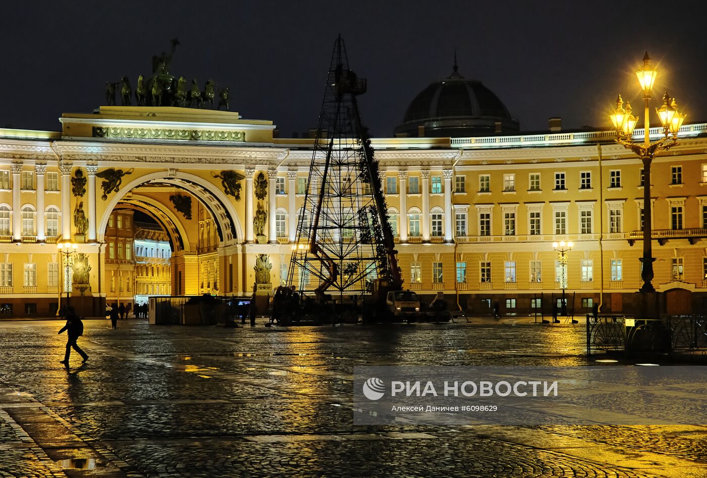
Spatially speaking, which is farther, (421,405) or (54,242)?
(54,242)

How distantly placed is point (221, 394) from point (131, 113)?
193ft

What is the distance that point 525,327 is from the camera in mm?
48438

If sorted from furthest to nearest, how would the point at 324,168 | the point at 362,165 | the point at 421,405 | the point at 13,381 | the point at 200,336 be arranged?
the point at 324,168 > the point at 362,165 > the point at 200,336 > the point at 13,381 > the point at 421,405

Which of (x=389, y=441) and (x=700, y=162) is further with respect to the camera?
(x=700, y=162)

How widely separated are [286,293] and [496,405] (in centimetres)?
4171

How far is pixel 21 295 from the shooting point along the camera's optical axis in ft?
234

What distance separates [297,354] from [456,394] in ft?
39.2

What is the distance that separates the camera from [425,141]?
7738 centimetres

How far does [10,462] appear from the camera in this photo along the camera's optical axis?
11234mm

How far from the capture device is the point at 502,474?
10.4 m

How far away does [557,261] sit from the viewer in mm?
75438

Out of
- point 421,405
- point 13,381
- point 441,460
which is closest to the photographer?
point 441,460

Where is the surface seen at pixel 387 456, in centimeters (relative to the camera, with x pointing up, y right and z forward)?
(-236, 37, 1157)

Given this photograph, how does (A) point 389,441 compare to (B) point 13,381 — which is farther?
(B) point 13,381

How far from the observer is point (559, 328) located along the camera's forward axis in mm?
47469

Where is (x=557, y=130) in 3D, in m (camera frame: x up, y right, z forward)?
(7.82, 14.78, 77.19)

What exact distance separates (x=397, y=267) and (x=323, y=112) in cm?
1065

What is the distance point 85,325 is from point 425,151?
30154 millimetres

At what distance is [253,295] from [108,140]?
47.5 feet

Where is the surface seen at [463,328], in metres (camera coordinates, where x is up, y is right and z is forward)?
(-3.97, 4.85, 47.06)

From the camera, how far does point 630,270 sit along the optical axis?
73750mm

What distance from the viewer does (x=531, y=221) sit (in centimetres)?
7612
